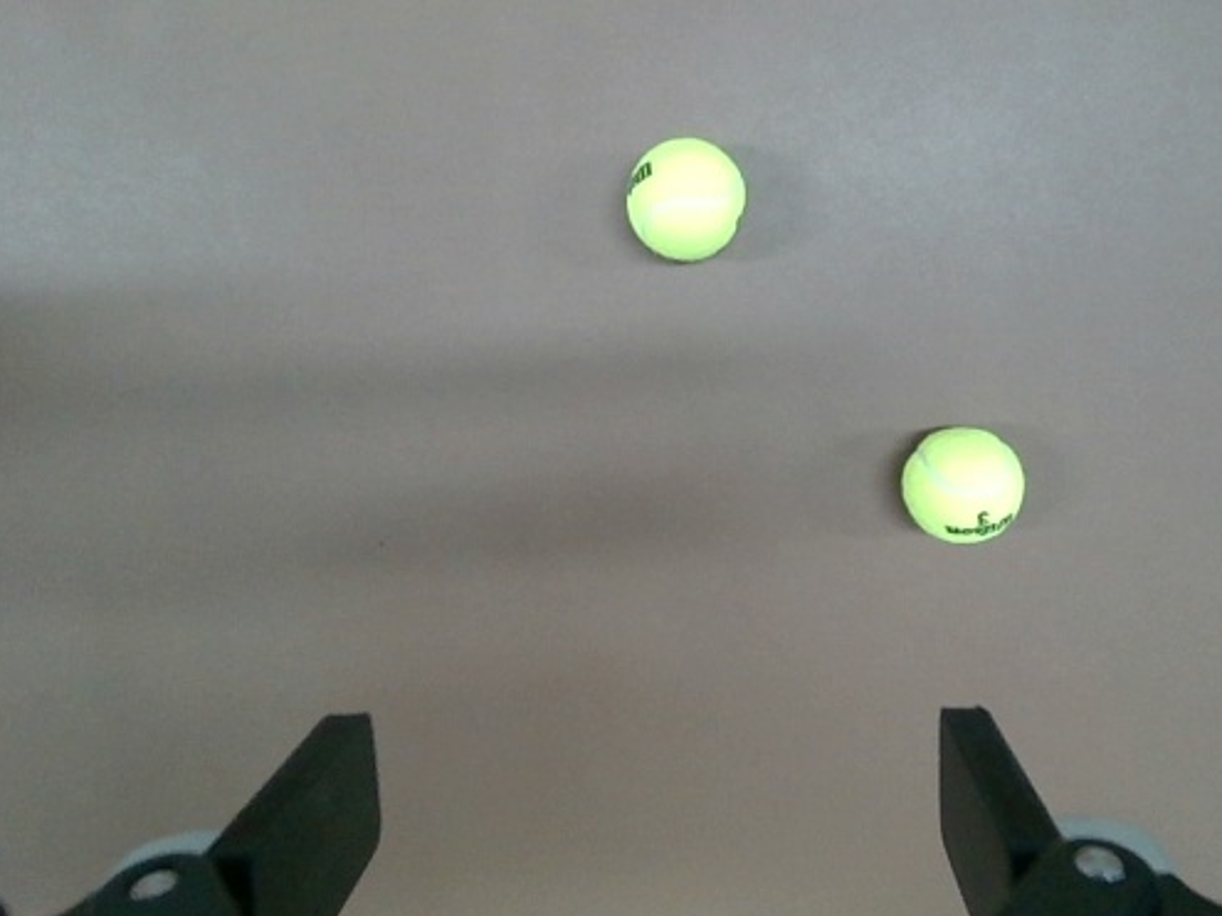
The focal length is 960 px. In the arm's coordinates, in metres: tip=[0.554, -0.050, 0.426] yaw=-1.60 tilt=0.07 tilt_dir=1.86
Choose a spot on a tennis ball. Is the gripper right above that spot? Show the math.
Tennis ball: at (685, 188)
Going straight down, the gripper lands at: (740, 380)
Gap right in the picture ≈ -0.027 m
Gap up in the picture ≈ 0.113 m
Picture right, in the arm's axes = (cos(yaw), sin(yaw)) = (cos(-1.60), sin(-1.60)) = (-0.029, -1.000)
Picture up, in the arm's axes = (-sin(yaw), cos(yaw)) = (1.000, -0.029)
Move = gap right · picture right + gap up · picture up = -0.027 · (-0.029, -1.000) + 0.113 · (1.000, -0.029) = (0.114, 0.024) m
Target = tip + move = (0.554, -0.050) + (0.114, 0.024) = (0.668, -0.026) m
Length of the move = √(0.114² + 0.024²) = 0.116 m
Lined up (within 0.02 m)? 0.116 ≥ 0.02, so no
